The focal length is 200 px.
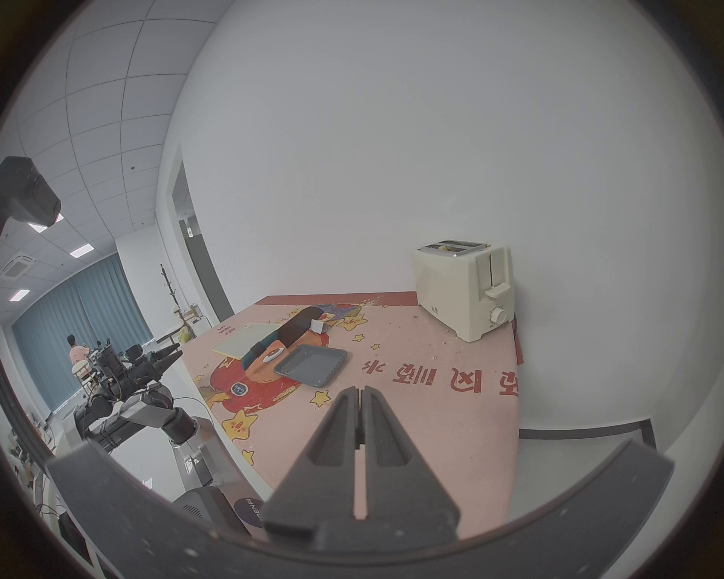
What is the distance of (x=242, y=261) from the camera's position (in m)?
1.14

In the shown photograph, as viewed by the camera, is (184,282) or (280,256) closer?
(280,256)

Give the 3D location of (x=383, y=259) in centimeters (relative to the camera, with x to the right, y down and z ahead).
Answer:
(7.6, -9.7, 63.0)

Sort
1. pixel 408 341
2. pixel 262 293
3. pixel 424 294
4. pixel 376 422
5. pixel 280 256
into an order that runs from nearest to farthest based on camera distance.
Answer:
1. pixel 376 422
2. pixel 408 341
3. pixel 424 294
4. pixel 280 256
5. pixel 262 293

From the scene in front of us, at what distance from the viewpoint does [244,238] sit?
1.02m

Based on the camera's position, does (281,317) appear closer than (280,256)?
Yes

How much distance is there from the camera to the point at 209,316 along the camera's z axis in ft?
8.26

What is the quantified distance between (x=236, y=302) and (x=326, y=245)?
122.7cm

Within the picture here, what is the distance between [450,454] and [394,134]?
26.55 inches

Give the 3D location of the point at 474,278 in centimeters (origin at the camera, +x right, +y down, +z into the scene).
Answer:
(18.9, -1.8, 29.4)

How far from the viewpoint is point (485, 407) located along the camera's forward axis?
208mm

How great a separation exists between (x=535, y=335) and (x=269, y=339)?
2.438 ft

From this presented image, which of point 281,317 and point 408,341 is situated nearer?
point 408,341

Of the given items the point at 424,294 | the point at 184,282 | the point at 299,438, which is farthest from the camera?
the point at 184,282

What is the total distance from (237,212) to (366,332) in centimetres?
102.8

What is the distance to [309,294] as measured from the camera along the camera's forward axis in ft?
2.97

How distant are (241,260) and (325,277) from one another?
0.73m

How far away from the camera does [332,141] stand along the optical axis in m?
0.54

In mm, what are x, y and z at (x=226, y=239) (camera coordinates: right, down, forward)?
(-917, -340, 1149)

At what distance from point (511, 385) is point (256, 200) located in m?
1.12

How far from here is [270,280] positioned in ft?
3.42

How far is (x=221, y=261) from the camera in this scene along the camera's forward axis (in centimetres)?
133.7

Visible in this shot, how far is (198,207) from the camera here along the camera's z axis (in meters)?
1.25
